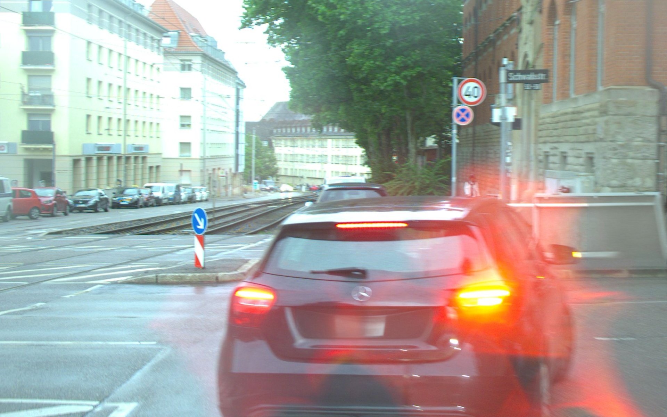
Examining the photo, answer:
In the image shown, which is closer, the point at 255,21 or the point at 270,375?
the point at 270,375

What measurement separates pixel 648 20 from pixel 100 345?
17.1 m

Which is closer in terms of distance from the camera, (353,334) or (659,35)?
(353,334)

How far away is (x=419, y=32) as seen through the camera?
48448mm

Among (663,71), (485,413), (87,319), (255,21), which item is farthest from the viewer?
(255,21)

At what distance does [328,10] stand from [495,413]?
158 feet

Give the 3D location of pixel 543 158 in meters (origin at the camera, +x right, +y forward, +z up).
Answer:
(6.99, 39.09, 1.49)

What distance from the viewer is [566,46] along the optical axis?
115 feet

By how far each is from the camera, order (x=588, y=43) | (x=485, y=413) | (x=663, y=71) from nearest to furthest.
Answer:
(x=485, y=413) < (x=663, y=71) < (x=588, y=43)

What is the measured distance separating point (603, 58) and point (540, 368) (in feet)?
77.7

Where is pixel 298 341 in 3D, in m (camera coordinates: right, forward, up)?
(-0.16, 5.86, -0.67)

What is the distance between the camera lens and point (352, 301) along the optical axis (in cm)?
585

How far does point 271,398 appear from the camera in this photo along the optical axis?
6000mm

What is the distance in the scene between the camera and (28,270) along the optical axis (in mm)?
19943

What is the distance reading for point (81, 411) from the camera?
8.08m

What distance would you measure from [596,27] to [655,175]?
5268 mm

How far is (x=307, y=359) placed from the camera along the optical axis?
19.4 ft

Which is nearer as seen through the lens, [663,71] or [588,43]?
[663,71]

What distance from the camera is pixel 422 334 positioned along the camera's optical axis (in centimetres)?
578

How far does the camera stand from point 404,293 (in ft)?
19.1

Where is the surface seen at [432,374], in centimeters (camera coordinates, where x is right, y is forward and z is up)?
(50, 582, -83)

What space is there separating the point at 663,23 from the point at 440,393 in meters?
20.7

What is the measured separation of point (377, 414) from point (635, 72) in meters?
20.7
